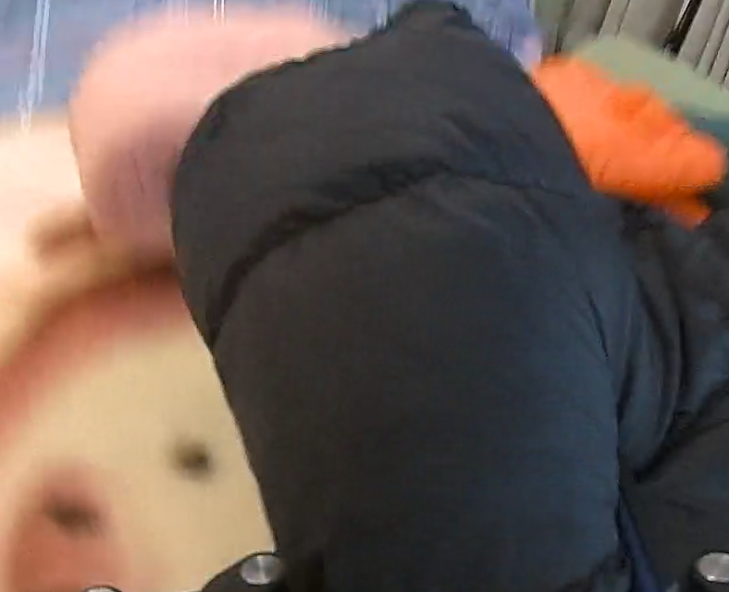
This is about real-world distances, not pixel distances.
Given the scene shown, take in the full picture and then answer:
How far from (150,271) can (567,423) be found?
25.7 cm

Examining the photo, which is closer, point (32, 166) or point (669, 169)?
point (669, 169)

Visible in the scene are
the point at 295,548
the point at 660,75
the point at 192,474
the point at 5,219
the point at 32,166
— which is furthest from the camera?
the point at 660,75

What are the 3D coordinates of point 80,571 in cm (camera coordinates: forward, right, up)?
(15.9, -10.0, -8.8)

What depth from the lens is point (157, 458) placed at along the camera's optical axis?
20.0 cm

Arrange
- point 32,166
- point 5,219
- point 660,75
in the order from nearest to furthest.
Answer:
point 5,219 < point 32,166 < point 660,75

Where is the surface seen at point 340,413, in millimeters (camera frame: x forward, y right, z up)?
(86, -4, -18)

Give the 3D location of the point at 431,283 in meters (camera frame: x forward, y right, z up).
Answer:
(0.090, 0.011, 0.002)

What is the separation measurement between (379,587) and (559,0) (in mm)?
1424

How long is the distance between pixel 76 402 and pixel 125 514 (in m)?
0.06

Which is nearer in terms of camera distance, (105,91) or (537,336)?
(537,336)

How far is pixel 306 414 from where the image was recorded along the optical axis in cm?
8.8

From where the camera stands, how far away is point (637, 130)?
0.35 metres

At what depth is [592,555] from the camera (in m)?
0.07

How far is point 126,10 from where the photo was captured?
0.78 meters

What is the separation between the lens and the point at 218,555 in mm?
172

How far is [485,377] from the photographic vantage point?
8.5cm

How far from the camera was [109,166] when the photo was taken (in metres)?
0.27

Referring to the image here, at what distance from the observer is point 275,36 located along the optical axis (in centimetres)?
32.1

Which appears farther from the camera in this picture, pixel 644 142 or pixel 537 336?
pixel 644 142

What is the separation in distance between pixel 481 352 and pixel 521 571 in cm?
3.3

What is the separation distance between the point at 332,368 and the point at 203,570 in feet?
0.40

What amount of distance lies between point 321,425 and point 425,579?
0.03 metres
